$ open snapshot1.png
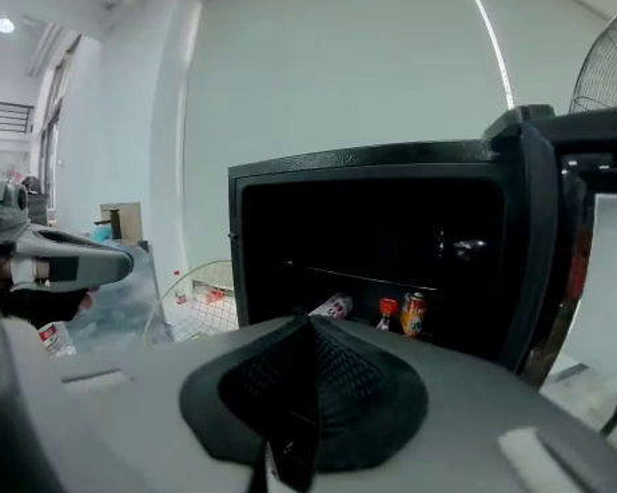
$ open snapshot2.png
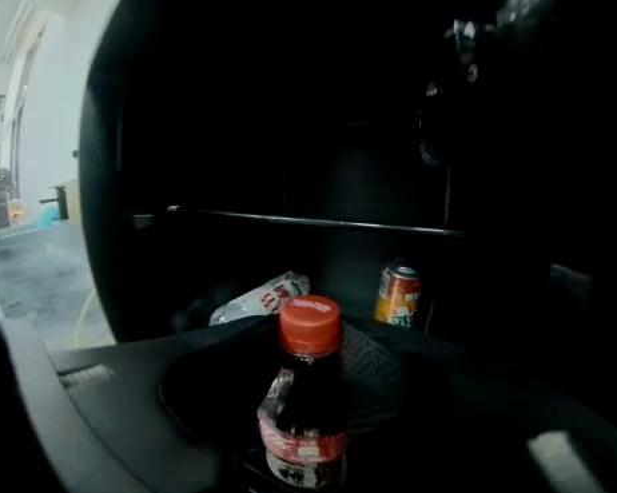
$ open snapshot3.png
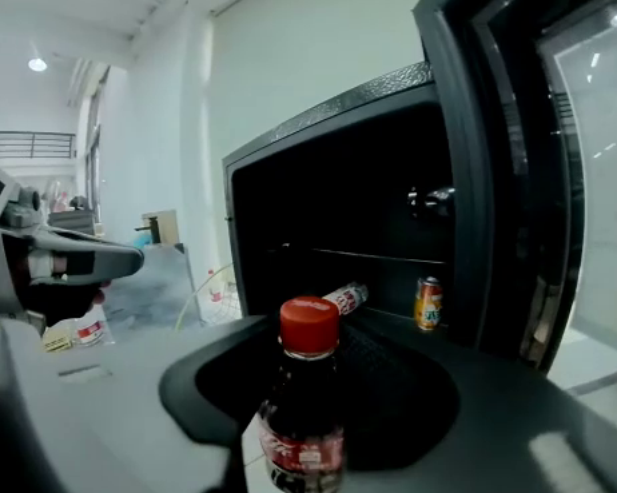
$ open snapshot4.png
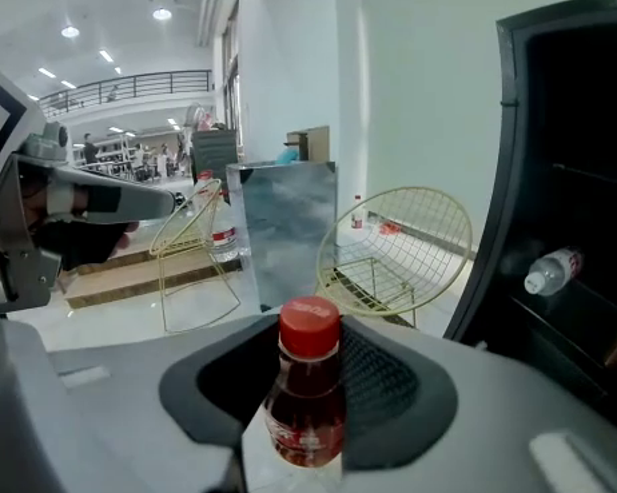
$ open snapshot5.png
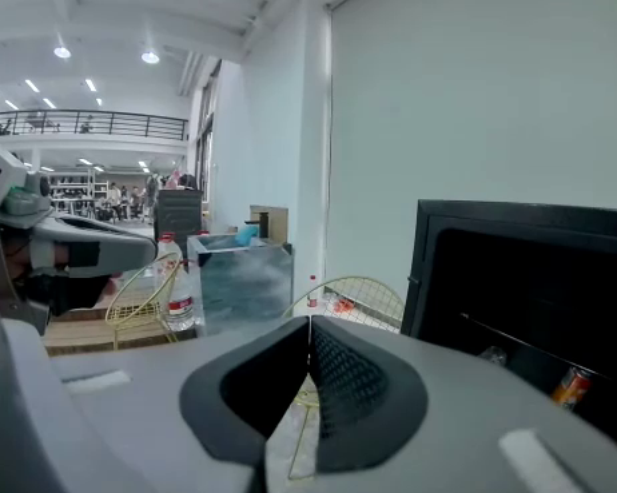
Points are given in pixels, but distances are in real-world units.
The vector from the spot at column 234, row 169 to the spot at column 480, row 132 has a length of 2101 millimeters.
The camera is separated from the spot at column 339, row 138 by 1146 millimeters.
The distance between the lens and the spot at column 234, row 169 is 2009 millimeters.
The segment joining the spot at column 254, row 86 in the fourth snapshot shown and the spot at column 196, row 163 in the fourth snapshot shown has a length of 1147 millimeters.
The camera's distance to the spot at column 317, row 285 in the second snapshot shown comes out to 430 millimeters.
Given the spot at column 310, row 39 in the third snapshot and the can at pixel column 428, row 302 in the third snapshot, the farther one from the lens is the spot at column 310, row 39 in the third snapshot.
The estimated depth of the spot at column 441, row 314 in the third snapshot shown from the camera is 368 millimeters.
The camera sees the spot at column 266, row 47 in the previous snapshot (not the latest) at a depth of 1423 millimeters.
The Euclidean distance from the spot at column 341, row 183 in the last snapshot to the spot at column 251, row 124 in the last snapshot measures 1100 millimeters.
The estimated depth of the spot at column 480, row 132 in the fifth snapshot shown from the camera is 583 millimeters.
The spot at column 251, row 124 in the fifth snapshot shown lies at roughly 1611 millimeters from the camera.
